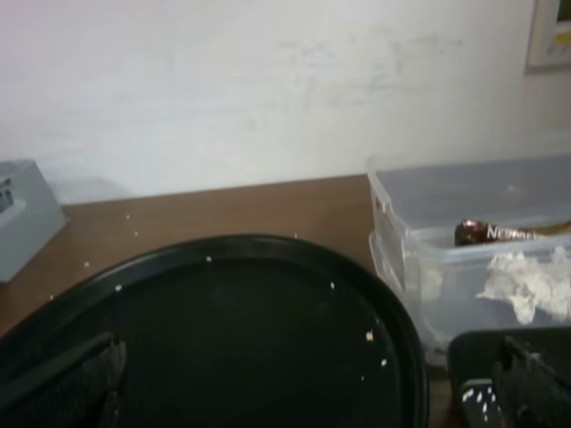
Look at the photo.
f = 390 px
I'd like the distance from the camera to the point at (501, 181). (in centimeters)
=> 41.2 centimeters
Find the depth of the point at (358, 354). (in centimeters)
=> 30.1 centimeters
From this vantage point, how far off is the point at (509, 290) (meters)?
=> 0.256 meters
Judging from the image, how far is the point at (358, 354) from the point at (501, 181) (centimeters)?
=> 25.8 centimeters
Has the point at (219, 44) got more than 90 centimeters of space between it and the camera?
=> nope
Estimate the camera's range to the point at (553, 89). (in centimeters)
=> 55.7 centimeters
